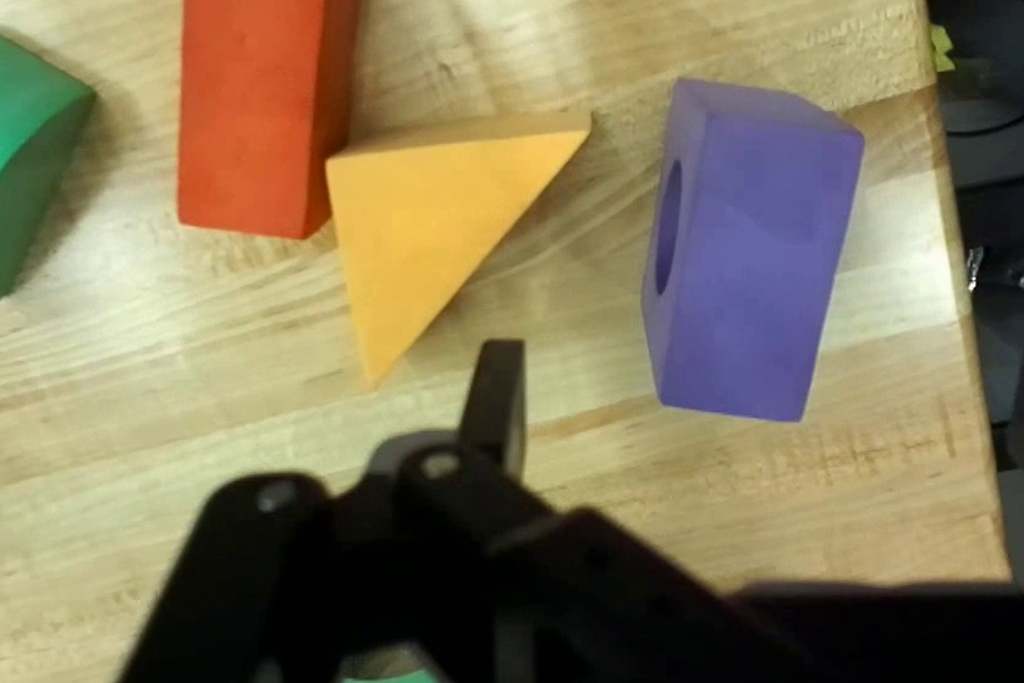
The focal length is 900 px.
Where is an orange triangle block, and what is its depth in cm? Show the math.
Location: (436, 183)
Edges: (357, 144), (486, 253)
Size in pixels = √((486 - 357)² + (253 - 144)²) = 169 px
True size ≈ 4.7 cm
Distance = focal length × true size / size in pixels = 900 × 4.7 / 169 = 25.0 cm
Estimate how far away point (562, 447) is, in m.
0.321
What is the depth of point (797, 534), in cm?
33.5
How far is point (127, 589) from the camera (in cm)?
33.8
